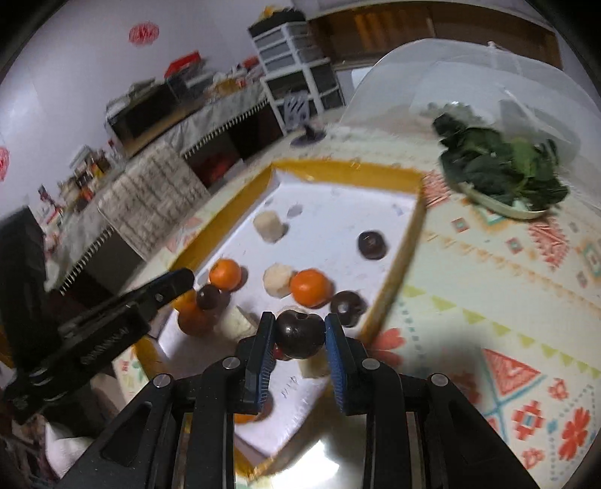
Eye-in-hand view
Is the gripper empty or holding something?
holding something
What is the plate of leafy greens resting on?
the patterned tablecloth
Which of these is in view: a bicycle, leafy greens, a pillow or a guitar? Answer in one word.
greens
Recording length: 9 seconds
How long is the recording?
9 seconds
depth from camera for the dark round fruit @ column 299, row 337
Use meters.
0.112 m
